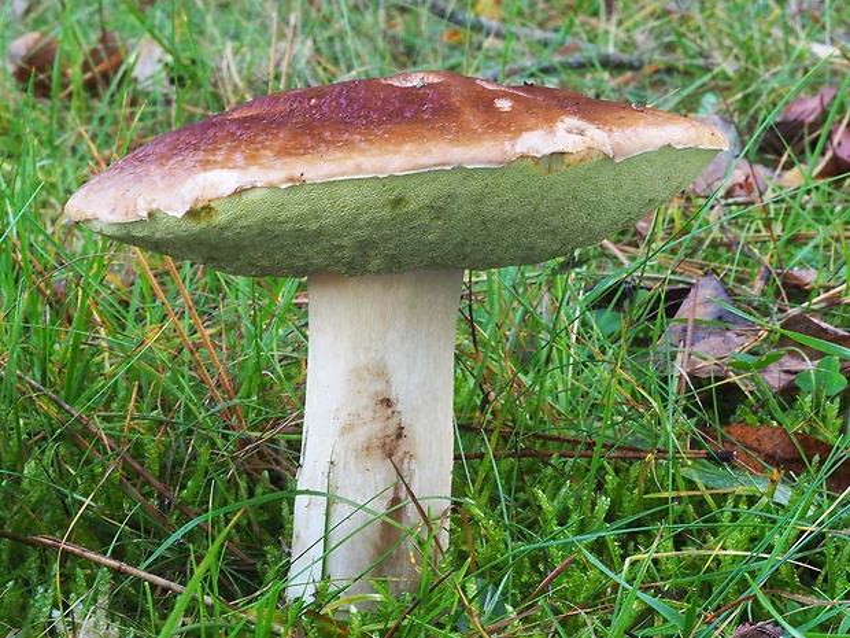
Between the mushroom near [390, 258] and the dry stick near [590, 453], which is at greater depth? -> The dry stick.
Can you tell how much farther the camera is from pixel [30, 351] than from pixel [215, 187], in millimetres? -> 144 millimeters.
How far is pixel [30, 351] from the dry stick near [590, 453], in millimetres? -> 175 millimeters.
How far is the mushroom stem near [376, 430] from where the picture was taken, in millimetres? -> 343 millimeters.
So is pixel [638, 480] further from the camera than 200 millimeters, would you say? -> Yep.
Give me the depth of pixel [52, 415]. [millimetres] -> 388 millimeters.
